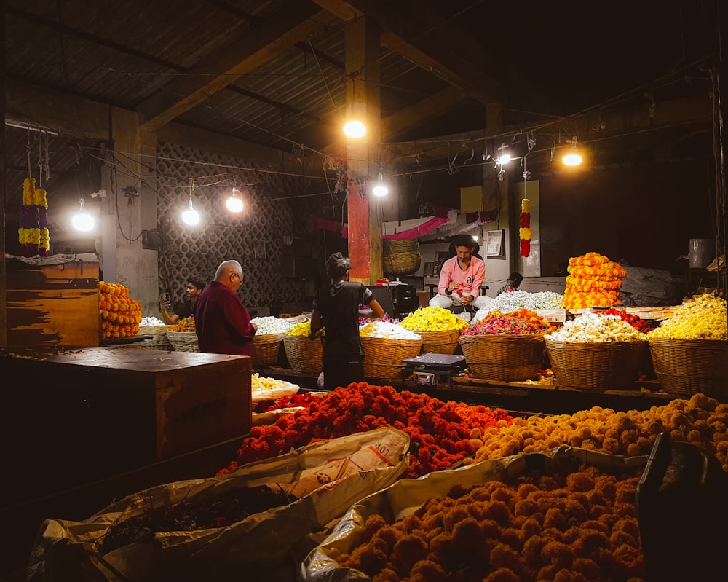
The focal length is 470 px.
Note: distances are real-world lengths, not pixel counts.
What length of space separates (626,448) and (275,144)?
12586mm

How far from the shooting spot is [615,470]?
208 cm

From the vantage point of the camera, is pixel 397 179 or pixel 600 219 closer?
pixel 600 219

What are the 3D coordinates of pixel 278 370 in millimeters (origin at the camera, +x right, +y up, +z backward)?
(-1080, -1002, -5988)

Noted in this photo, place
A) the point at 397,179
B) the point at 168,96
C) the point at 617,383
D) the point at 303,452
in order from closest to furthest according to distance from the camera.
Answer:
the point at 303,452
the point at 617,383
the point at 168,96
the point at 397,179

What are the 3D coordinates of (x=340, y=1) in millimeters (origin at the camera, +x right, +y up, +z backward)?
(-356, 4346, -7133)

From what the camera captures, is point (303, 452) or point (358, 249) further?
point (358, 249)

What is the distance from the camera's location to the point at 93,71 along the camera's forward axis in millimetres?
8758

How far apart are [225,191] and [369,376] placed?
27.8ft

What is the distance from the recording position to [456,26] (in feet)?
32.2

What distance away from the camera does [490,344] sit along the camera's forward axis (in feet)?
14.8

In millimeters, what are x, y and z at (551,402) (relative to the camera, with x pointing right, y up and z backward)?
(1693, -1006, -4285)

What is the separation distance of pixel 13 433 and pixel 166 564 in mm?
2152

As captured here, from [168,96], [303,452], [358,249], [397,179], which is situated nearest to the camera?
[303,452]

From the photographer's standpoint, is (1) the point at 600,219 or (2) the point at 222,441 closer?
(2) the point at 222,441

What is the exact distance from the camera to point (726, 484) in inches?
39.6

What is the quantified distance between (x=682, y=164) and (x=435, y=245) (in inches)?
231

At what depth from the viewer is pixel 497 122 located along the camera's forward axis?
11.2m

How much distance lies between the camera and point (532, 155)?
37.3ft

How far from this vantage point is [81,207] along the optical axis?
31.0 feet

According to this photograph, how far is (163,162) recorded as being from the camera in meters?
10.8

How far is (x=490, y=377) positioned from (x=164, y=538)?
11.7 ft

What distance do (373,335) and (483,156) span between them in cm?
499
